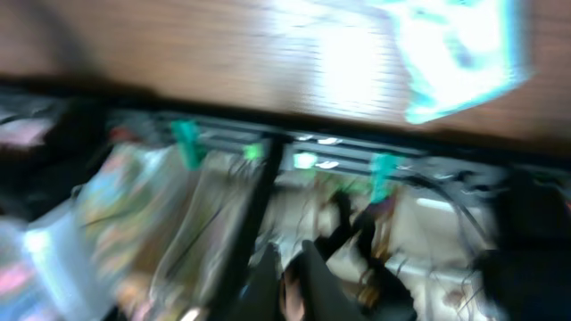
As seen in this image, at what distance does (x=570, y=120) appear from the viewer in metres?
0.245

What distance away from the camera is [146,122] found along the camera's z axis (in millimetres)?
350

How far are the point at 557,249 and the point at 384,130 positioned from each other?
0.536ft

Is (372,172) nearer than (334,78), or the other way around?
(334,78)

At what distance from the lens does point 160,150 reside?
0.387 m

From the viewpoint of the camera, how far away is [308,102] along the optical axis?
298 millimetres

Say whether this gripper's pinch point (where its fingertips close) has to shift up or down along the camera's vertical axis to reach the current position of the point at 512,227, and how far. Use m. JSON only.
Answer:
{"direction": "down", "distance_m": 0.023}

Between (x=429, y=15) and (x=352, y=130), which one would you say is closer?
(x=429, y=15)

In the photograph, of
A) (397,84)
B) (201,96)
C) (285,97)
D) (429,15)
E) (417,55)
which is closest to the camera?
(429,15)

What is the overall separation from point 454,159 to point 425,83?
8.0cm

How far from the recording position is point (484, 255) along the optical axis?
0.765 ft

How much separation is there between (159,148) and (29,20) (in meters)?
0.185

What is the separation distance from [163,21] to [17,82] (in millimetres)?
270

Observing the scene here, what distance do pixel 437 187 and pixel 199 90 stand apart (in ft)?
0.916

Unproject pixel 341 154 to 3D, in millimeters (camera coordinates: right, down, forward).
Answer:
(64, -5, 317)

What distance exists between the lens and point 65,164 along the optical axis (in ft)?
1.016

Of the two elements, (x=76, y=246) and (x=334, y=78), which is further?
(x=76, y=246)

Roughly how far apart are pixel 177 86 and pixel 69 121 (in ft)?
0.449

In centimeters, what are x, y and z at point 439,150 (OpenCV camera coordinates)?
(15.1, -0.9, 27.8)

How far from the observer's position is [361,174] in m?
0.329

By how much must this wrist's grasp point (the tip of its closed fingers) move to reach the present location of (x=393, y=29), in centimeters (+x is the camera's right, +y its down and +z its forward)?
(8.6, -13.6, 12.9)

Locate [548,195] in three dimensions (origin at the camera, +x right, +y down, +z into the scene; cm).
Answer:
(22.9, 3.1, 24.7)

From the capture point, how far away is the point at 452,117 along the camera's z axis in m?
0.270

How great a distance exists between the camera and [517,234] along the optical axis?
0.782ft

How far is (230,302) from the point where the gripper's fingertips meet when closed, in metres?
0.166

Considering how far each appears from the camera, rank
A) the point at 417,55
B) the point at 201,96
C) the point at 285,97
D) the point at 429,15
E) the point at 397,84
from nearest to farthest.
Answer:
the point at 429,15
the point at 417,55
the point at 397,84
the point at 285,97
the point at 201,96

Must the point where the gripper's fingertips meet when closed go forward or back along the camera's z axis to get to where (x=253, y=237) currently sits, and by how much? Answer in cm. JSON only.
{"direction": "forward", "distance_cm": 16.8}
